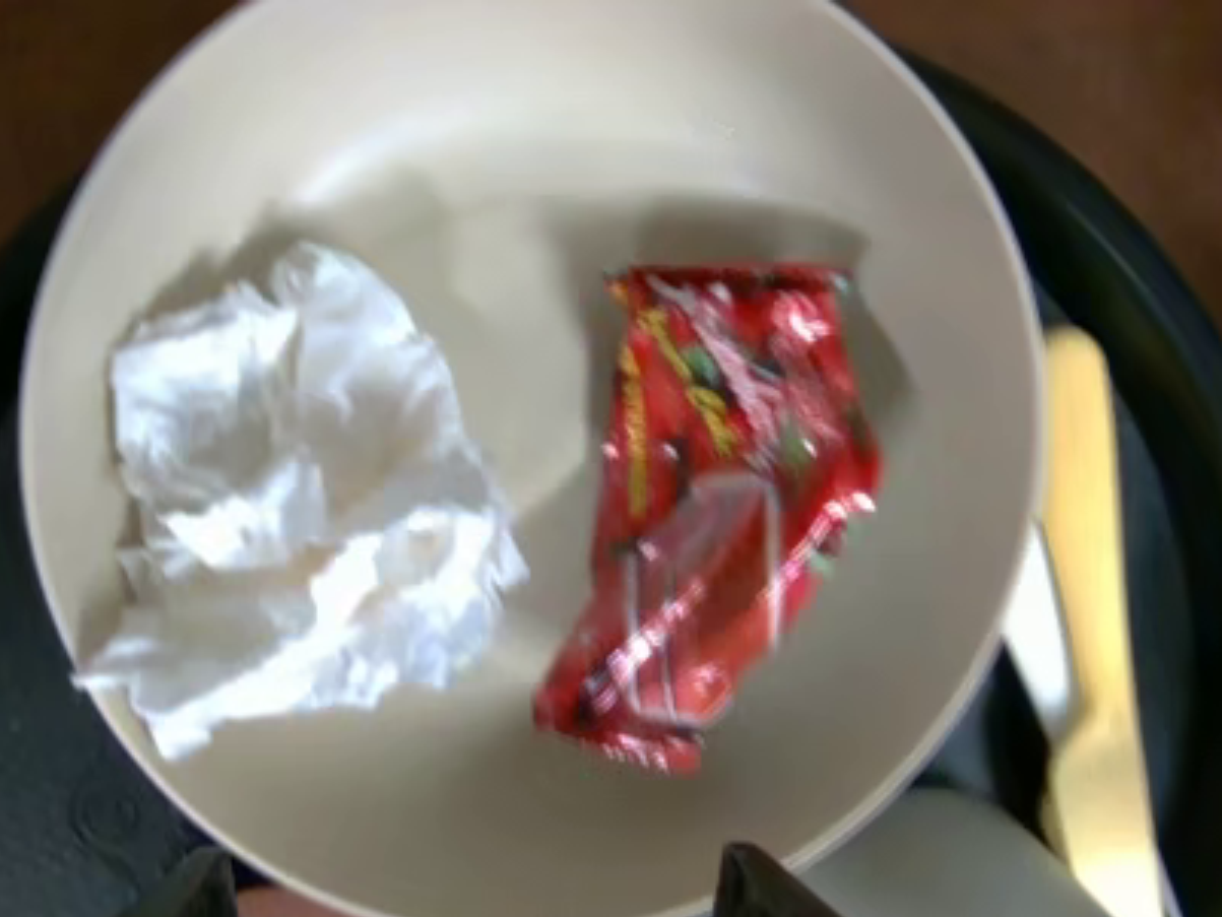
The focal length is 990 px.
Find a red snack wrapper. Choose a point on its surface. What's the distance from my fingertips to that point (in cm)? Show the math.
Where the fingertips would meet: at (474, 900), depth ≈ 9.5 cm
Red snack wrapper: at (742, 458), depth ≈ 21.8 cm
Ahead = object depth − fingertip depth = 21.8 − 9.5 = 12.3 cm
Right of the fingertips ≈ 5.8 cm
Down from the fingertips ≈ -5.4 cm
Straight-line distance = √(ahead² + right² + down²) = √(12.3² + 5.8² + (-5.4)²) = 14.6 cm
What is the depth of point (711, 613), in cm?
21.4
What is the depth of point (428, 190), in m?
0.223
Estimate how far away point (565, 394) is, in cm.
23.6
